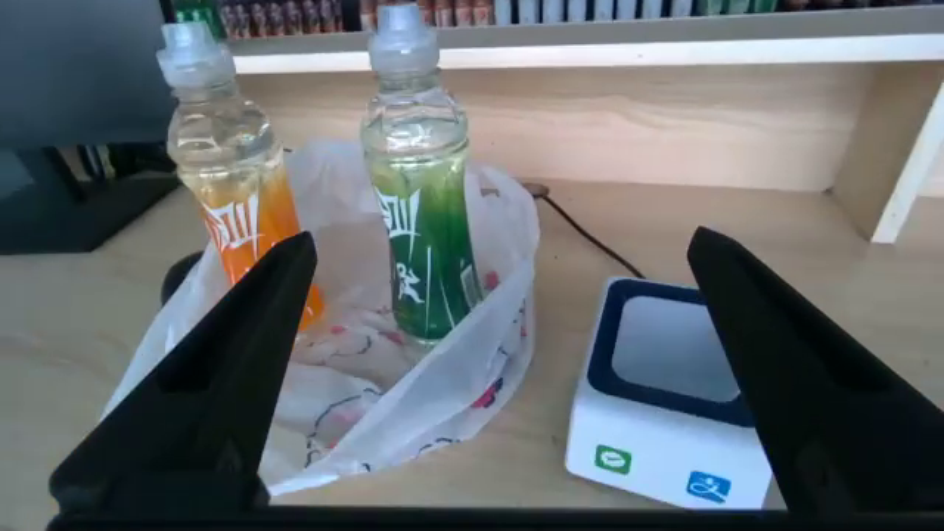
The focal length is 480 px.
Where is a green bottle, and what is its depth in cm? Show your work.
Location: (421, 192)
Edges: (371, 180), (464, 172)
Apparent span = sqrt((464 - 371)^2 + (180 - 172)^2) = 93 px
Physical span ≈ 6.3 cm
Depth = focal length * physical span / apparent span = 480 * 6.3 / 93 = 32.5 cm
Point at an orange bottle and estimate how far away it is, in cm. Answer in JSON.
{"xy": [236, 192], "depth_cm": 33.6}
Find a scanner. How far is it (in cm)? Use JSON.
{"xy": [671, 398], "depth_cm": 27.3}
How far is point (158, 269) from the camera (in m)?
0.564
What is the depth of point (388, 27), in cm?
28.0
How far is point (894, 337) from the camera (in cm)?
38.8
